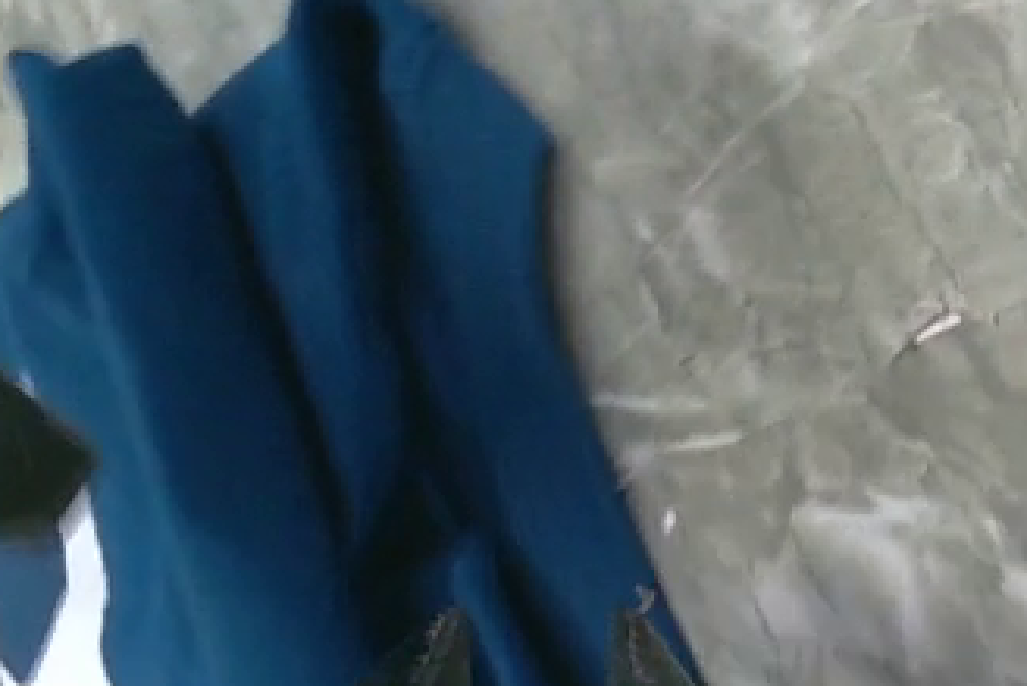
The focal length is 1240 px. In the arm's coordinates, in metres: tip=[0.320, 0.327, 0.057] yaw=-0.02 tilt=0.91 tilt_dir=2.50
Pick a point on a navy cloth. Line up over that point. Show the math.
Navy cloth: pixel (273, 292)
Where the gripper would land: (740, 547)
Offset right in the picture ≈ -0.079 m
Offset up in the picture ≈ 0.027 m
Picture right, in the arm's axes = (cos(yaw), sin(yaw)) = (cos(-0.02), sin(-0.02)) = (1.000, -0.020)
Picture up, in the arm's axes = (-sin(yaw), cos(yaw)) = (0.020, 1.000)
Move = offset right × picture right + offset up × picture up = -0.079 × (1.000, -0.020) + 0.027 × (0.020, 1.000) = (-0.078, 0.029) m
Target = tip + move = (0.320, 0.327) + (-0.078, 0.029) = (0.242, 0.356) m
Distance to move = √((-0.078)² + 0.029²) = 0.083 m
Lined up already (within 0.02 m)? 0.083 ≥ 0.02, so no
